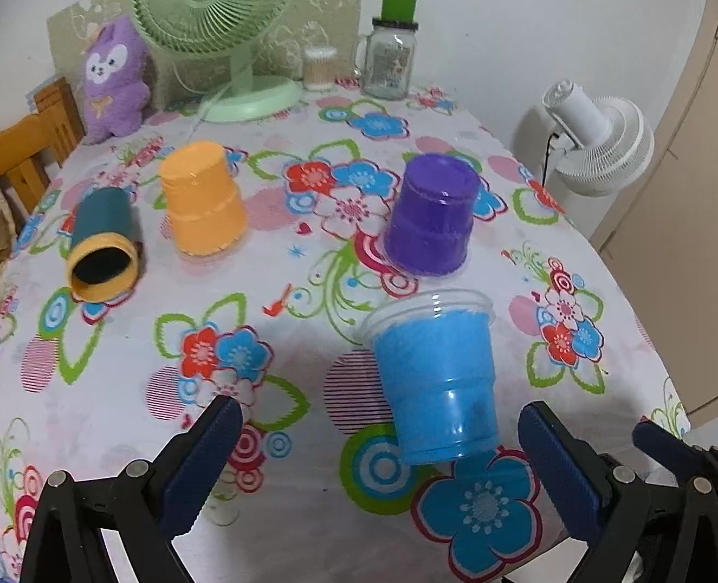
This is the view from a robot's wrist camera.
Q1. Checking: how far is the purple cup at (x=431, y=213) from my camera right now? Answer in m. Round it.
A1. roughly 0.21 meters

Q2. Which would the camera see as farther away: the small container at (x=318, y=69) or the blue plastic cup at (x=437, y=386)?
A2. the small container

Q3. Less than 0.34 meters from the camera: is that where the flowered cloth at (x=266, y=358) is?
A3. yes

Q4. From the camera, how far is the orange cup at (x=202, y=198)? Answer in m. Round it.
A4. roughly 0.22 meters

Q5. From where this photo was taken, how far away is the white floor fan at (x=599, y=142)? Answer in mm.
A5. roughly 544 millimeters

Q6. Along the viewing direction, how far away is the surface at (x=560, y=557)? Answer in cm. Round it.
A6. roughly 13 centimeters

